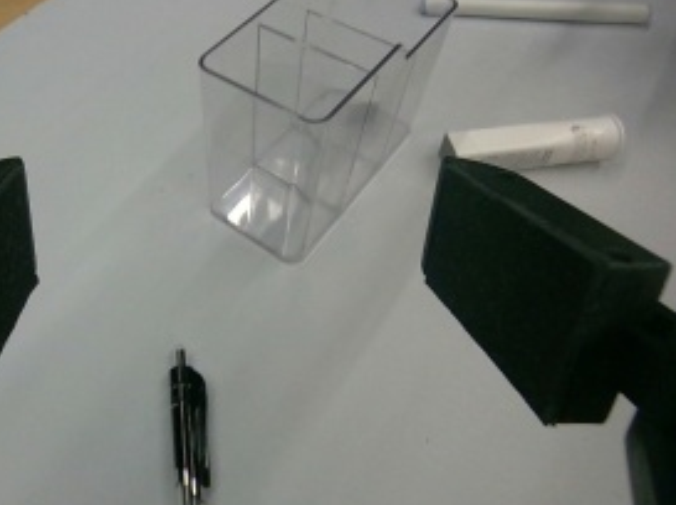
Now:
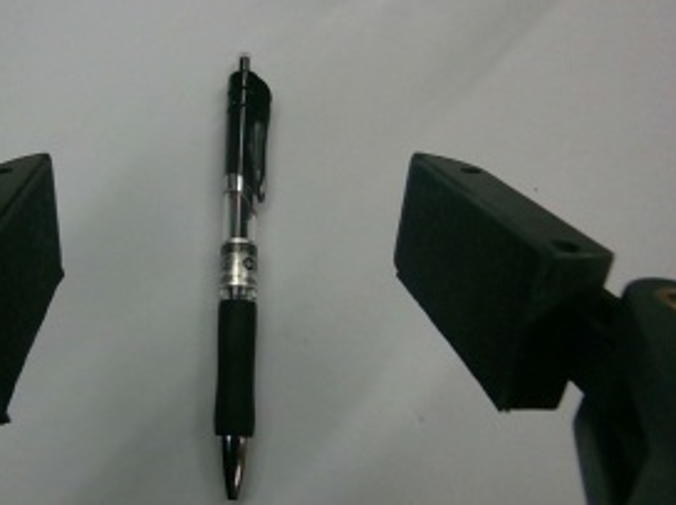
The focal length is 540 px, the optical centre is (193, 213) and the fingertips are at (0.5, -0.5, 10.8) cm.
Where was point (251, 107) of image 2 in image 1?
[189, 400]
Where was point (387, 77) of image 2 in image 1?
[297, 349]
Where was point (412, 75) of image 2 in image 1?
[317, 344]
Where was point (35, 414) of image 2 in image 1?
out of view
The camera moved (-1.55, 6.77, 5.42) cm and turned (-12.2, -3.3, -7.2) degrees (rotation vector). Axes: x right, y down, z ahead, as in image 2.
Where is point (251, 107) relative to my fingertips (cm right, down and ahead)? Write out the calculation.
Same point in image 1: (189, 400)
Lens distortion: small
Corrected for the turn = (189, 400) rotated by (12.2, 3.3, 7.2) degrees = (204, 279)
Shift in y = 279 - 107 = 172 px
Pixels from centre = 279 - 213 = 66 px
Depth = (focal length * move down - pixels from centre * move ahead) / shift = (540 * 6.77 - 66 * 5.42) / 172 = (3655.8 - 357.72) / 172 = 3298.08 / 172 = 19.2 cm
Right of the camera = (x - centre x) * depth / focal length = (251 - 193) * 19.2 / 540 = 2.1 cm
Down from the camera = (y - centre y) * depth / focal length = (107 - 213) * 19.2 / 540 = -3.8 cm
From the fingertips = (right, down, depth) - fingertips = (2.1, -3.8, 19.2) - (0.5, -0.5, 10.8) = (1.6, -3.3, 8.4) cm
Between the fingers? no
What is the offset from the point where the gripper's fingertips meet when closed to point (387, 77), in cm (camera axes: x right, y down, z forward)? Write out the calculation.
Same point in image 1: (297, 349)
Lens distortion: small
Corrected for the turn = (297, 349) rotated by (12.2, 3.3, 7.2) degrees = (315, 246)
Shift in y = 246 - 77 = 169 px
Pixels from centre = 246 - 213 = 33 px
Depth = (focal length * move down - pixels from centre * move ahead) / shift = (540 * 6.77 - 33 * 5.42) / 169 = (3655.8 - 178.86) / 169 = 3476.94 / 169 = 20.6 cm
Right of the camera = (x - centre x) * depth / focal length = (387 - 193) * 20.6 / 540 = 7.4 cm
Down from the camera = (y - centre y) * depth / focal length = (77 - 213) * 20.6 / 540 = -5.2 cm
From the fingertips = (right, down, depth) - fingertips = (7.4, -5.2, 20.6) - (0.5, -0.5, 10.8) = (6.9, -4.7, 9.8) cm
Between the fingers? no
